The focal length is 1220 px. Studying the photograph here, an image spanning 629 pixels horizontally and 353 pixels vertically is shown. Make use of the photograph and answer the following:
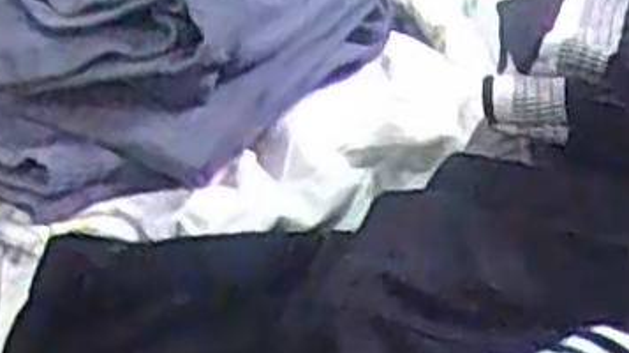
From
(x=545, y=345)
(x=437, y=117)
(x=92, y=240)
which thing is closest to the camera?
(x=545, y=345)

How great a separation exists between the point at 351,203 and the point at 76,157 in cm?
17.2

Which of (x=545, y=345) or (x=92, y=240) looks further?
(x=92, y=240)

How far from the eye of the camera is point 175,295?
0.70 m

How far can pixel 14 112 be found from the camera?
755mm

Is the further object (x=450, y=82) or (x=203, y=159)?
(x=450, y=82)

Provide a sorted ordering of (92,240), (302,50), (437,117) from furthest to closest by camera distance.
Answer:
1. (437,117)
2. (302,50)
3. (92,240)

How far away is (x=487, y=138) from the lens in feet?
2.29

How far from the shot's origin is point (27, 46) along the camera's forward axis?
2.422 feet

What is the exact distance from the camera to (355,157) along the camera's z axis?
81.5 cm

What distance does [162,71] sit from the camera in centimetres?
73.3

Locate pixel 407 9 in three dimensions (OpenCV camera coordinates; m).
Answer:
(0.076, -0.135, 0.982)

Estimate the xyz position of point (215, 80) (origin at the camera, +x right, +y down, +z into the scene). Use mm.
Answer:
(-60, -59, 741)

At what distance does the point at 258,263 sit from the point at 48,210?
0.13 metres

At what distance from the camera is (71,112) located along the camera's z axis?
745 millimetres

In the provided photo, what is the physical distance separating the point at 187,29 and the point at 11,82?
0.12 m

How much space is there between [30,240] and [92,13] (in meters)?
0.15

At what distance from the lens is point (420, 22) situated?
0.98 metres

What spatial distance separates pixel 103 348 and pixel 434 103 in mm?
312

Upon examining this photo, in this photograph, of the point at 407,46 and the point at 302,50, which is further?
the point at 407,46

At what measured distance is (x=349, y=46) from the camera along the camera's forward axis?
2.705ft

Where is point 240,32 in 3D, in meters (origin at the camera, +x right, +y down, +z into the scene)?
(-0.045, -0.087, 0.732)

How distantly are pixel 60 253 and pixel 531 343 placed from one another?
10.43 inches
